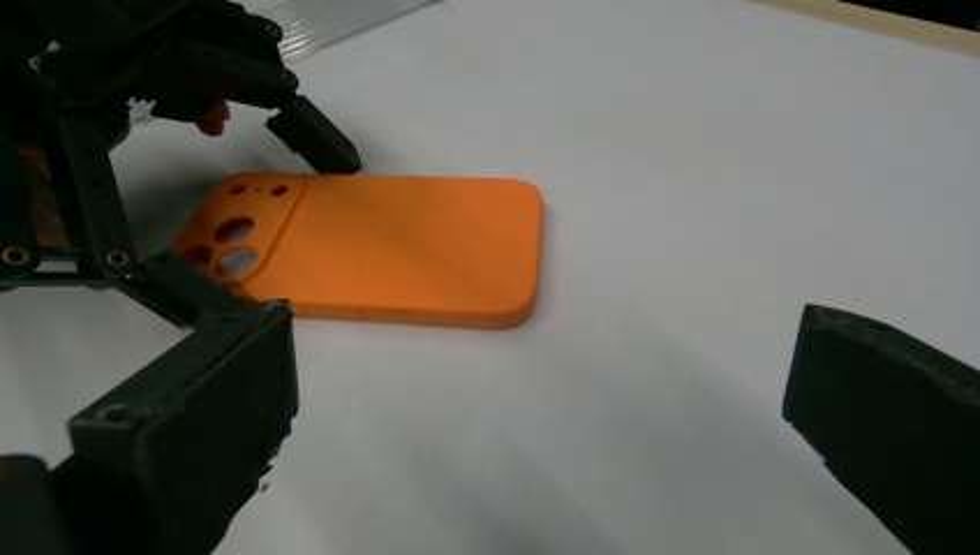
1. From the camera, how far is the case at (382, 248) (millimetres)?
Its depth is about 201 millimetres.
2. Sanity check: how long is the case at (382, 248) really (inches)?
Roughly 5.9 inches.
